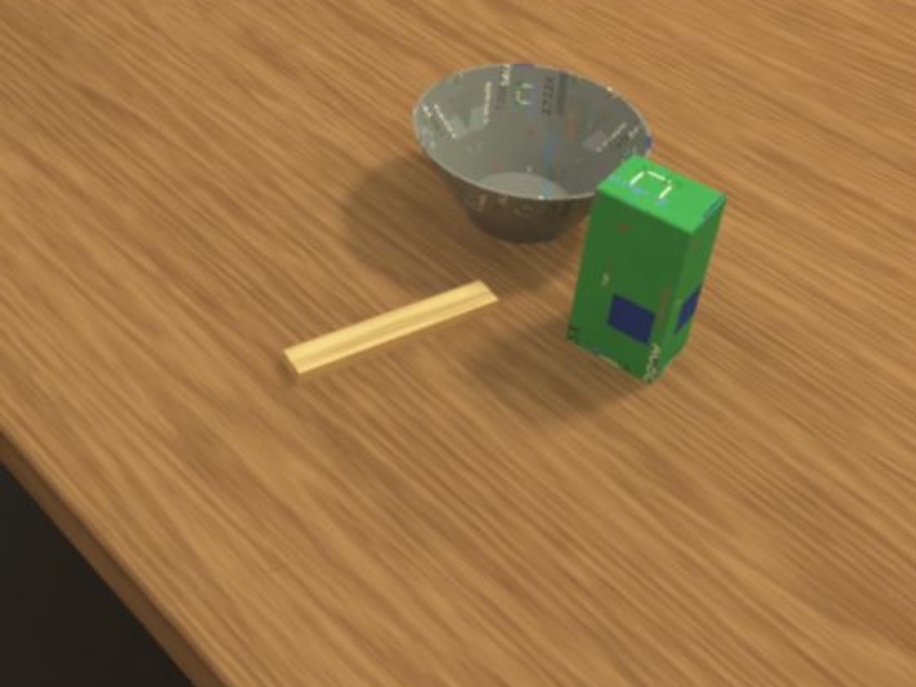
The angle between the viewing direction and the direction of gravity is 46 degrees.
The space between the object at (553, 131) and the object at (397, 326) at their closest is 3.3 centimetres.
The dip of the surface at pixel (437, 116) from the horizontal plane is 61 degrees.
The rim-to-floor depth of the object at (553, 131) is 5.1 centimetres.
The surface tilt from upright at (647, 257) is 0 degrees.
